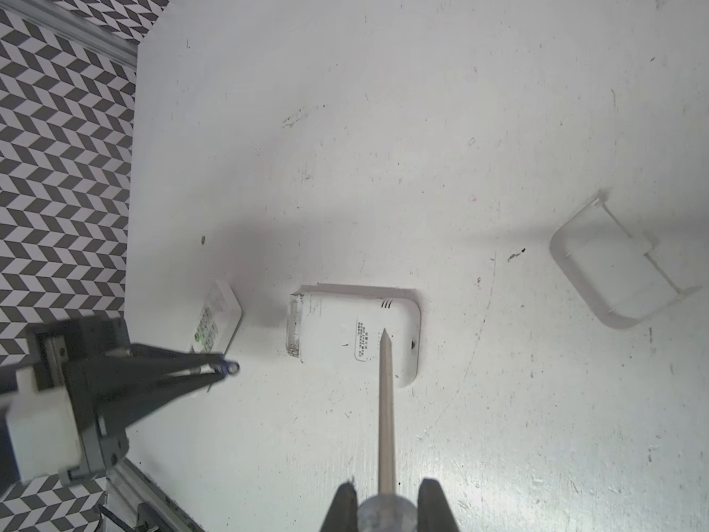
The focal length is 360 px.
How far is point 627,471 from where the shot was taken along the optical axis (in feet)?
0.459

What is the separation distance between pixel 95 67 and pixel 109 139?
121 millimetres

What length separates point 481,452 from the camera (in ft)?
0.607

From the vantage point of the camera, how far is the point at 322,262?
0.298 m

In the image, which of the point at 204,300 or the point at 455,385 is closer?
the point at 455,385

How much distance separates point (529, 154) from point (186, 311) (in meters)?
0.440

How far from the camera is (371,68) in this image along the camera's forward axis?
282mm

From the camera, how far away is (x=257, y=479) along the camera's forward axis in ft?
1.092

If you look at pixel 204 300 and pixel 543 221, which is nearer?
pixel 543 221

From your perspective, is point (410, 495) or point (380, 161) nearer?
point (410, 495)

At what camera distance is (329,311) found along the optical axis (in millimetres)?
267

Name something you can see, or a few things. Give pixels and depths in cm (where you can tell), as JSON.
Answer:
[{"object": "clear-handled screwdriver", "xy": [385, 409]}, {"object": "loose white battery cover", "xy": [617, 267], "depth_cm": 15.1}]

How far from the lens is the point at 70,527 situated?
65.5cm

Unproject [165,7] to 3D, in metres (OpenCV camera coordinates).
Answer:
(-0.305, -0.390, 0.655)

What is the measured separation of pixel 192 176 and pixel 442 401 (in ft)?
1.446

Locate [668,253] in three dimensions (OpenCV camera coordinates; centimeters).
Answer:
(13.0, -0.5, 14.1)

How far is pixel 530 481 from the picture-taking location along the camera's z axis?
0.166 m

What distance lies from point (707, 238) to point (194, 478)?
0.513 metres
